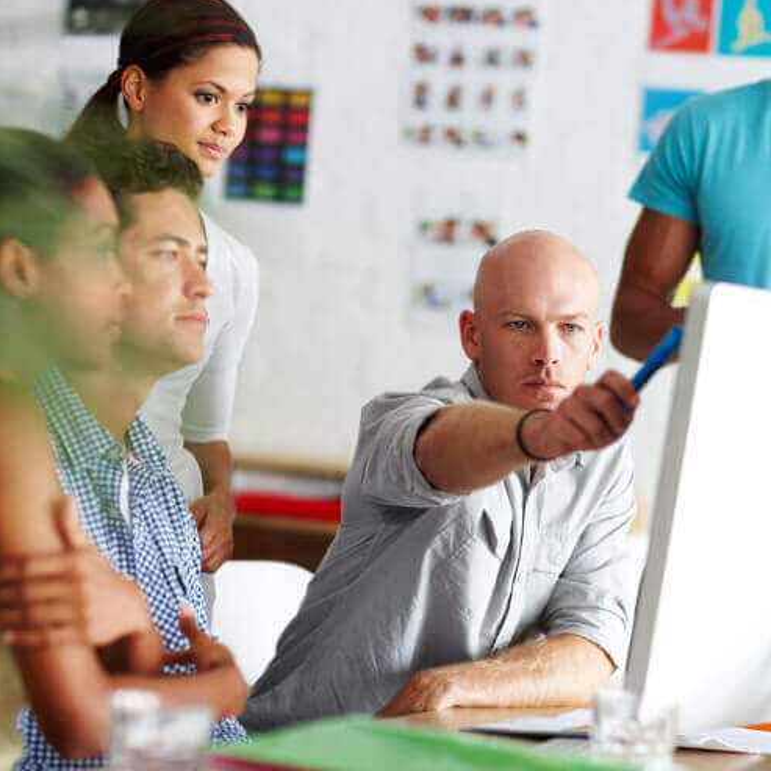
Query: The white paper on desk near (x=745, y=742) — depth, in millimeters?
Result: 2486 mm
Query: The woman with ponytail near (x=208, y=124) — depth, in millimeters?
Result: 3328 mm
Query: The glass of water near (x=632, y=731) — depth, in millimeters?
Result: 1952 mm
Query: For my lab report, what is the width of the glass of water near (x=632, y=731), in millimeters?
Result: 64 mm
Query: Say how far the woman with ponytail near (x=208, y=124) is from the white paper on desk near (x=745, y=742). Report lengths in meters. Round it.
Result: 1.43 m
